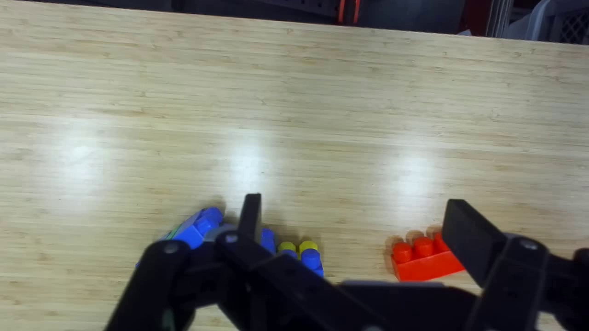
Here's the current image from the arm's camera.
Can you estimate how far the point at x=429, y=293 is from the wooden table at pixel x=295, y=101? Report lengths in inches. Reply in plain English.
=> Straight line: 15.6 inches.
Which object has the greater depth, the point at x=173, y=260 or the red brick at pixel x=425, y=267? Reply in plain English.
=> The red brick at pixel x=425, y=267 is the more distant one.
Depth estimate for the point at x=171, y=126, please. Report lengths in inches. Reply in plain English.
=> It's roughly 18.3 inches from the lens.
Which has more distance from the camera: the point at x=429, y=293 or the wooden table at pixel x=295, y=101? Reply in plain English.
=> the wooden table at pixel x=295, y=101
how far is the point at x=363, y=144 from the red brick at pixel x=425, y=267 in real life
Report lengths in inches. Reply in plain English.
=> About 7.9 inches.
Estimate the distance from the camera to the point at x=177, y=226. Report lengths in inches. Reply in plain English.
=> That's 19.5 inches.
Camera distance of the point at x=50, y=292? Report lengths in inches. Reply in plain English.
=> Roughly 20.2 inches from the viewpoint.
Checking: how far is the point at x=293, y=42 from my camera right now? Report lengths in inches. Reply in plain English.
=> That's 17.7 inches.
